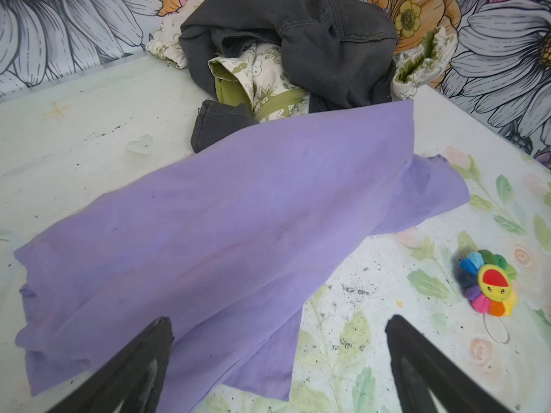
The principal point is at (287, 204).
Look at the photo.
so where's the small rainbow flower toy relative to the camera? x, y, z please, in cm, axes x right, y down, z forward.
[24.8, 10.6, 27.1]

